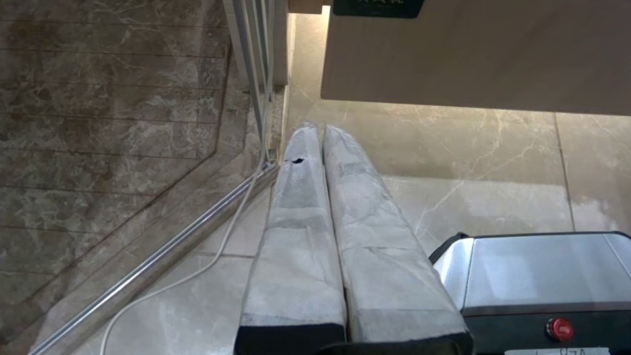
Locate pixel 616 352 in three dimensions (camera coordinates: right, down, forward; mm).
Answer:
(318, 185, 490)

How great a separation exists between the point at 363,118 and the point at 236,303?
39.5 cm

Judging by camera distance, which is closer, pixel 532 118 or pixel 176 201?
pixel 176 201

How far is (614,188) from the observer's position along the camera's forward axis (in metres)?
0.773

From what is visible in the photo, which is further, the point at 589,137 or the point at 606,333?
the point at 589,137

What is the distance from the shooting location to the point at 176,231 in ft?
2.219

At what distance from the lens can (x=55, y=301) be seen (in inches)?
24.68

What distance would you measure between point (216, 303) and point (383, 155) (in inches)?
15.00

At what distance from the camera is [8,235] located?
646 mm

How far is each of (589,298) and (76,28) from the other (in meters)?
0.918

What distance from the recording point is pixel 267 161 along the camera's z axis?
714 mm

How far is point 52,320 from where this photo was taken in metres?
0.616

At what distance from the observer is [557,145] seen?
0.806m

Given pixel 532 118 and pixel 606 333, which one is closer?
pixel 606 333

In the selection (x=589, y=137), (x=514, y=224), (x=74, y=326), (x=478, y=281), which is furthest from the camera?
(x=589, y=137)

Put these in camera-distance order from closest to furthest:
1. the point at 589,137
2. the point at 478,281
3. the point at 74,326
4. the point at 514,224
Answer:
the point at 478,281 → the point at 74,326 → the point at 514,224 → the point at 589,137

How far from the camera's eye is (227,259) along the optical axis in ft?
2.265

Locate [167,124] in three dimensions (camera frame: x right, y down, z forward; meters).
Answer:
(-0.265, -0.095, 0.740)

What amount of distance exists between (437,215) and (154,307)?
48.6 cm

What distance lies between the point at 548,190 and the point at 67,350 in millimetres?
812

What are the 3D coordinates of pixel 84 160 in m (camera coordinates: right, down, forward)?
(-0.396, -0.029, 0.699)

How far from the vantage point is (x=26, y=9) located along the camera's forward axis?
789 millimetres

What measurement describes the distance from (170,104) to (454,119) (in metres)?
0.529
